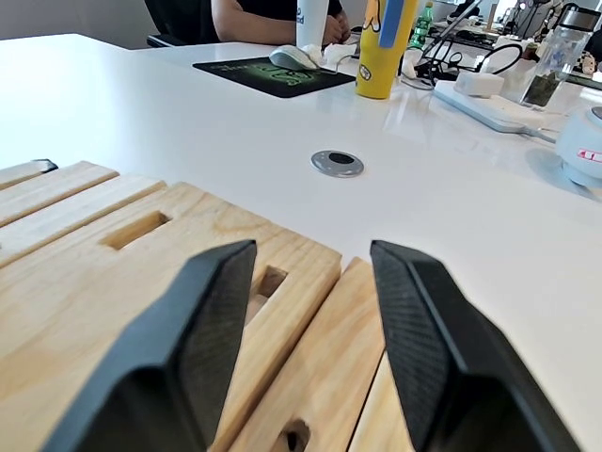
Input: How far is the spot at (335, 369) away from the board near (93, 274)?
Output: About 4.8in, straight-line.
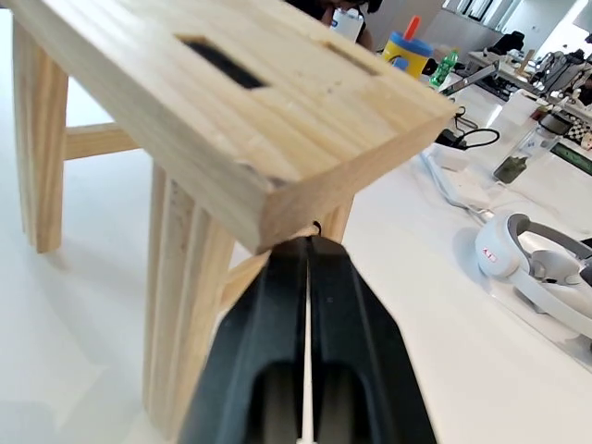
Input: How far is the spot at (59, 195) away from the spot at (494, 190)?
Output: About 31.5in, straight-line.
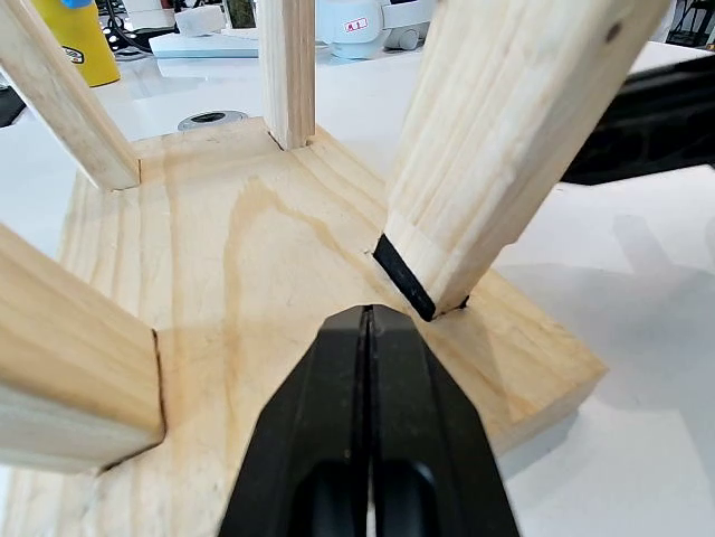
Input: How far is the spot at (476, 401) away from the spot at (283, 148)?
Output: About 6.8in, straight-line.
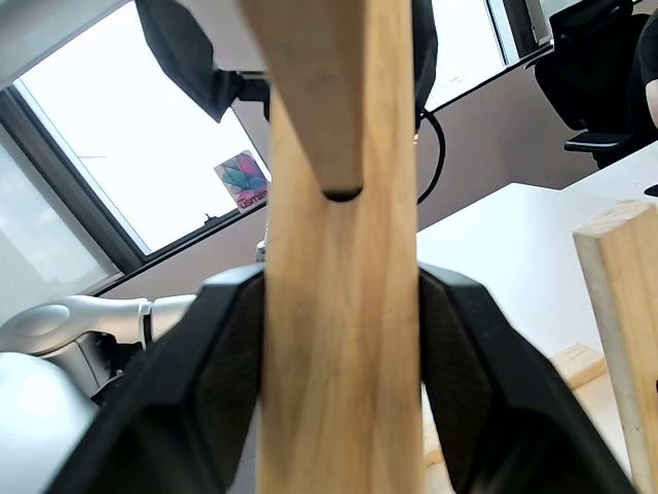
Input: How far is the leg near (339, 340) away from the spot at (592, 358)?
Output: About 14.7in, straight-line.
